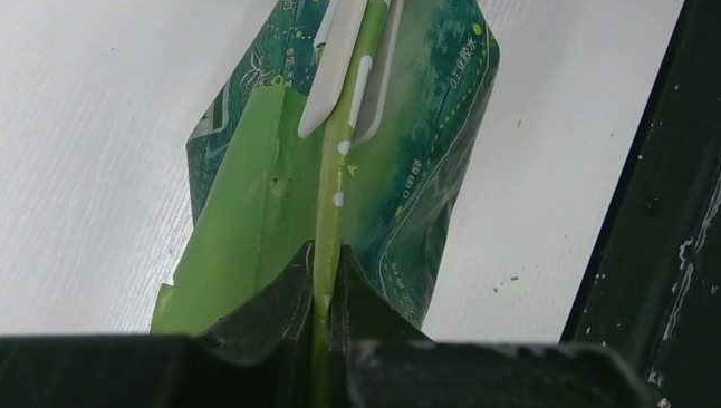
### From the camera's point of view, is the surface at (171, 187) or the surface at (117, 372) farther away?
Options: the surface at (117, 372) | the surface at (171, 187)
the surface at (171, 187)

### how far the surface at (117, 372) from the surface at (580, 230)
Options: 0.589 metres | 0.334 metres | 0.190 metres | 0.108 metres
0.334 metres

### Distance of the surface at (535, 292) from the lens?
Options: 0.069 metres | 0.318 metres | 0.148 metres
0.318 metres

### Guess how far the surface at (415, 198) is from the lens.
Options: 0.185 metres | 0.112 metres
0.185 metres

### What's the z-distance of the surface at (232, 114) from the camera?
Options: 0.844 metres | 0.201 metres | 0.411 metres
0.201 metres

